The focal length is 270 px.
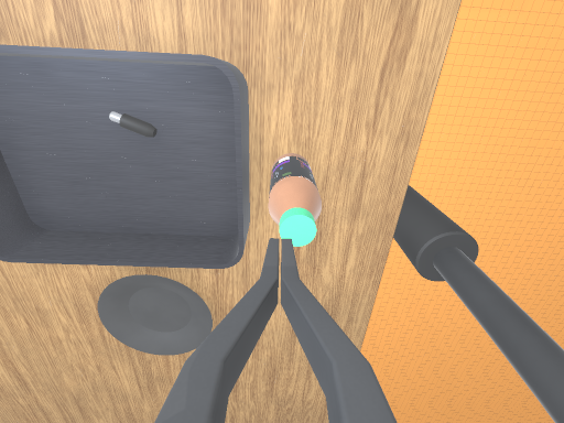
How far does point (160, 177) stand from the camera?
1.147ft

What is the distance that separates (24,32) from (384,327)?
196.1 centimetres

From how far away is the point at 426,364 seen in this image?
6.194ft

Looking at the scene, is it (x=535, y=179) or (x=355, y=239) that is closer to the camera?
(x=355, y=239)

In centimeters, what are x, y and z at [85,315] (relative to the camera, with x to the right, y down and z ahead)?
(-34.3, 18.2, 46.4)

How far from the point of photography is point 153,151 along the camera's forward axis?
1.096 ft

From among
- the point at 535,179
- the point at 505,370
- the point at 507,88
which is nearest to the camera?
the point at 507,88

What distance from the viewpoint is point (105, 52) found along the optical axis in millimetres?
229

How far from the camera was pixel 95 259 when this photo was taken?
0.33m

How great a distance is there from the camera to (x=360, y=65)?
0.971ft

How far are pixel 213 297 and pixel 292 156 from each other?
277mm

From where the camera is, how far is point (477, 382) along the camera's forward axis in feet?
6.53

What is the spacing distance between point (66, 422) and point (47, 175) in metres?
0.63

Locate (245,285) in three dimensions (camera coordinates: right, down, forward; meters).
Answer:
(-0.061, 0.122, 0.436)

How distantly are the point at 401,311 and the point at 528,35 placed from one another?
145.7cm

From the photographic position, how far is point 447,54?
3.423 ft

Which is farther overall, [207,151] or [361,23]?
[207,151]
